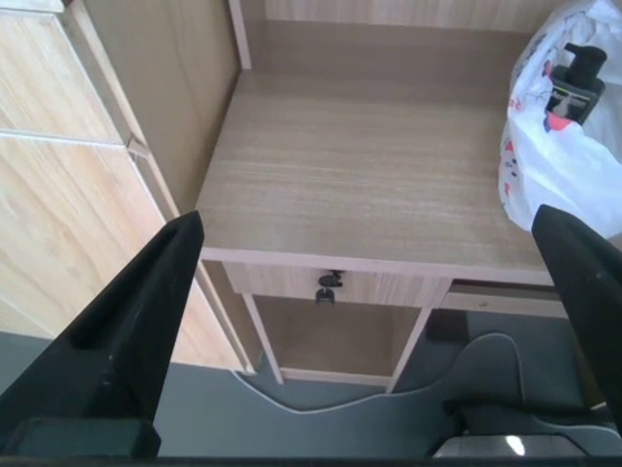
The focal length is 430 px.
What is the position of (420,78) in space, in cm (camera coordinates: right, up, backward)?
(16.8, 23.8, -66.3)

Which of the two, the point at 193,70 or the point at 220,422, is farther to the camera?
the point at 220,422

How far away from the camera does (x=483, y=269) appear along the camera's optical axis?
1.545 ft

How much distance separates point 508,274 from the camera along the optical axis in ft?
1.552

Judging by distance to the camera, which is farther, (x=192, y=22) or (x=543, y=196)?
(x=192, y=22)

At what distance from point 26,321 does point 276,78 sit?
0.792 meters

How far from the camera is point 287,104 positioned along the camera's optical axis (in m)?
0.627

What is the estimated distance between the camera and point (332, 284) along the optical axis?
1.717 ft

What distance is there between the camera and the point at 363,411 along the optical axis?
1.055 meters

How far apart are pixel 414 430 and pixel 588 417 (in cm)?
43.5

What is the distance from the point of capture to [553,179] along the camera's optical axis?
427 mm

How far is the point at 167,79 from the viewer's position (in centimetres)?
47.5

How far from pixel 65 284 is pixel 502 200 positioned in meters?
0.706

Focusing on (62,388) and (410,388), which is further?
(410,388)

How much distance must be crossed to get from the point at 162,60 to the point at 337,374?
2.550 feet

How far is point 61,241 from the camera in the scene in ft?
2.041

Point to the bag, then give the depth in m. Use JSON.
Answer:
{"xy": [586, 143], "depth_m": 0.399}

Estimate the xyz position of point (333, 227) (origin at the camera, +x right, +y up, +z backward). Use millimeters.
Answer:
(26, 6, -500)
